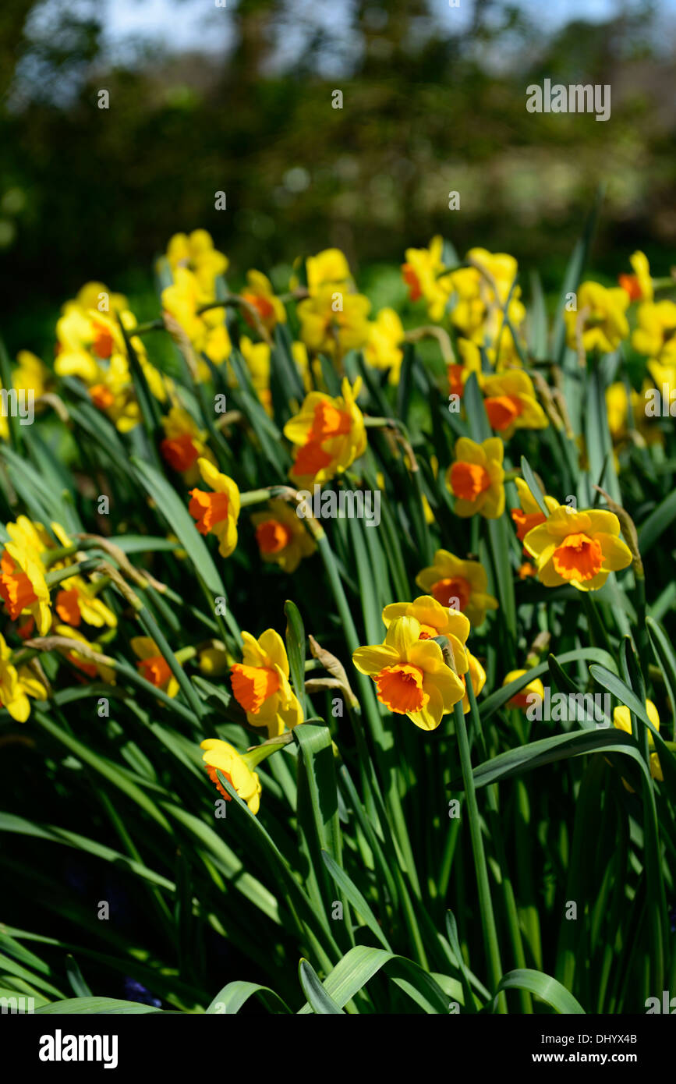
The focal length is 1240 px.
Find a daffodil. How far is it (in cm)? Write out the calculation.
Pixel: (411, 674)
Edge pixels: (384, 642), (444, 713)
Apparent size = sqrt((444 - 384)**2 + (713 - 642)**2) = 93 px
Physical size ~ 6.0 cm
Depth = focal length * physical size / apparent size = 1240 * 6.0 / 93 = 80.0 cm
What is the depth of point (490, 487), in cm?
97.7
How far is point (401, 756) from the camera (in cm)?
96.4
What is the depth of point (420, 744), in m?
0.981
